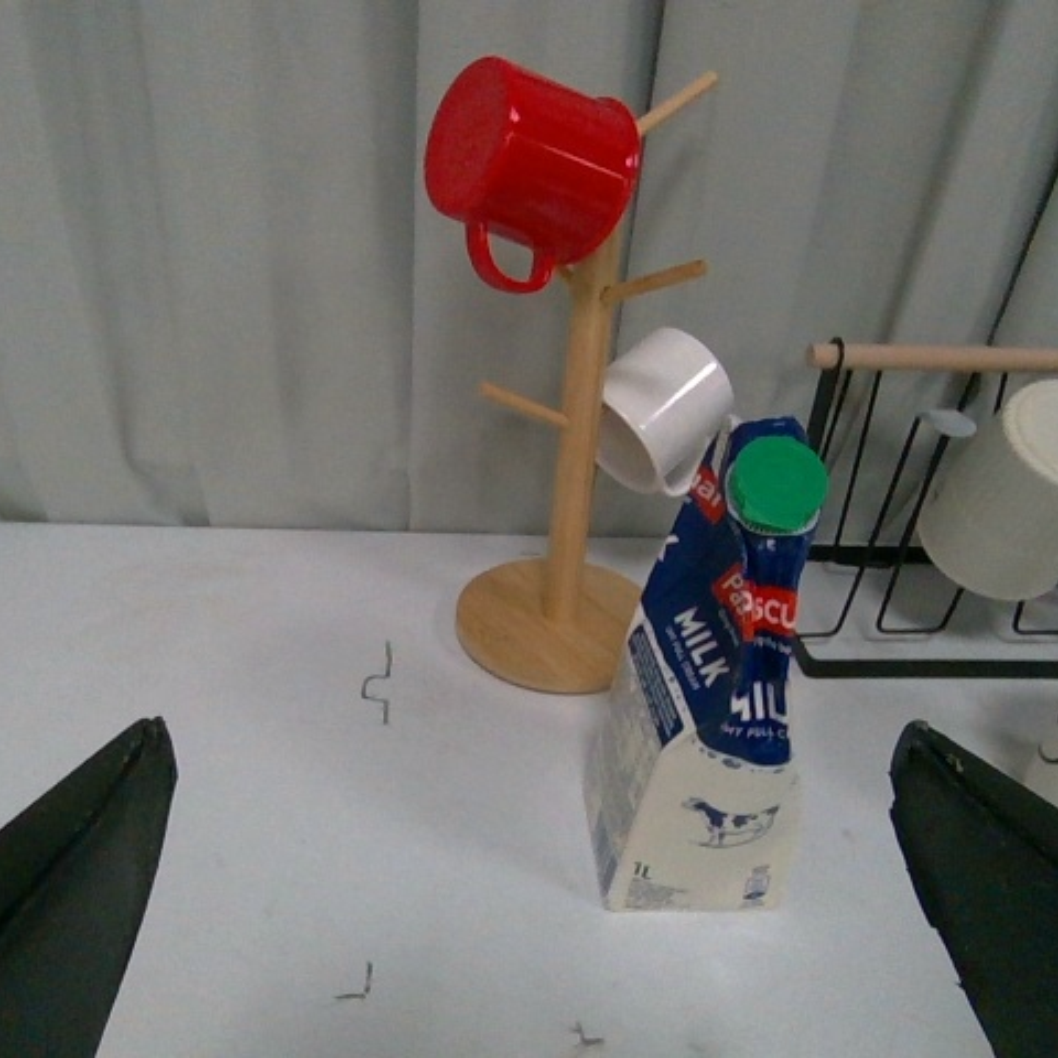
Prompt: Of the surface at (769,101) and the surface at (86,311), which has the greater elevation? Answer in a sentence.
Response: It's the surface at (769,101).

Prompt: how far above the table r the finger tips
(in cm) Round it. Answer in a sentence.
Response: The tips are 26 cm up.

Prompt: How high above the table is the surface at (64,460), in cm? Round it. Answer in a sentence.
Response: Its height is 6 cm.

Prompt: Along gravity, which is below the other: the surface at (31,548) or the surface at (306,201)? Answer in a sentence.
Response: It's the surface at (31,548).

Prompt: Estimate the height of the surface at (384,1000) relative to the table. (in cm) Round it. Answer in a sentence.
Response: Its height is 0 cm.

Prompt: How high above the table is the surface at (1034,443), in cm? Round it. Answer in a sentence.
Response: Its height is 16 cm.

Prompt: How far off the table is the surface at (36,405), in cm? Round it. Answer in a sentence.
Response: Its height is 11 cm.

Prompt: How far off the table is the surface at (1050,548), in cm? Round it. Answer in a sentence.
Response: It's 10 cm up.

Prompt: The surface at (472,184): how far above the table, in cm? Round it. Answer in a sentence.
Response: Its height is 27 cm.

